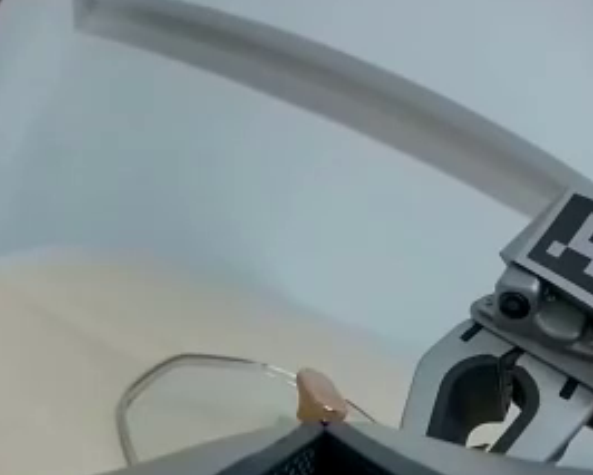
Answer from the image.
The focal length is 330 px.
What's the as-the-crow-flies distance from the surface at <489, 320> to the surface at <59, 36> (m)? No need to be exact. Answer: Close to 1.76 m.
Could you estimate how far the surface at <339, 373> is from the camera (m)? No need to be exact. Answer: The camera is 0.53 m from the surface at <339, 373>.
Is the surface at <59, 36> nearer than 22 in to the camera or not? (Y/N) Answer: N.
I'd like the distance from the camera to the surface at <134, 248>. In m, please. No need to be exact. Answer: The surface at <134, 248> sits about 1.13 m away.
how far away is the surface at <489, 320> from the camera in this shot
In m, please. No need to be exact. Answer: It's roughly 0.19 m from the lens.
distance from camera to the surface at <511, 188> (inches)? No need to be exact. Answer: Close to 38 in.
